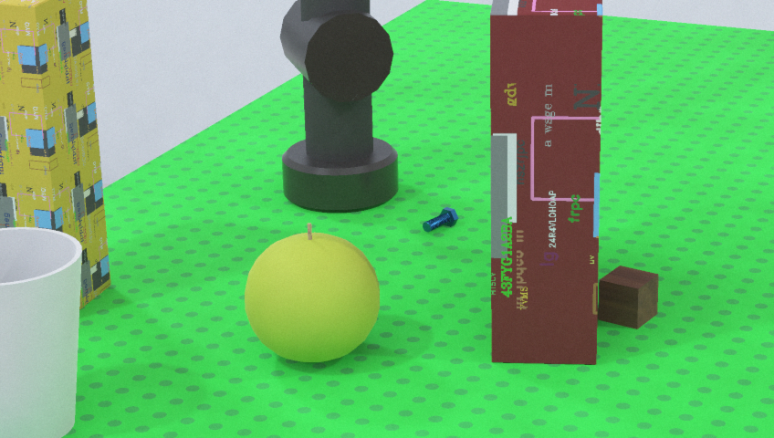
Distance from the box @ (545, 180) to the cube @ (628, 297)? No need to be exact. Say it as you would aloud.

Twelve centimetres.

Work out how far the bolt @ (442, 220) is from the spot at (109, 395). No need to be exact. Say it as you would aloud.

Thirty-three centimetres.

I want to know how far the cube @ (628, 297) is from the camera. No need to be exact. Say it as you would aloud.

One hundred sixteen centimetres.

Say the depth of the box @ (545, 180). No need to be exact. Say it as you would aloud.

One hundred eight centimetres.

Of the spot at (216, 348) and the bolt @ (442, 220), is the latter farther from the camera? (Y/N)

Y.

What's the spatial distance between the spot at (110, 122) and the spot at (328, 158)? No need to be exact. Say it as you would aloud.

Two hundred forty-nine centimetres.

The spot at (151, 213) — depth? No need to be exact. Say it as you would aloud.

One hundred thirty-eight centimetres.

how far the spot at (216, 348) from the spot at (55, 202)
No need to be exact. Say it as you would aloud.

Fourteen centimetres.

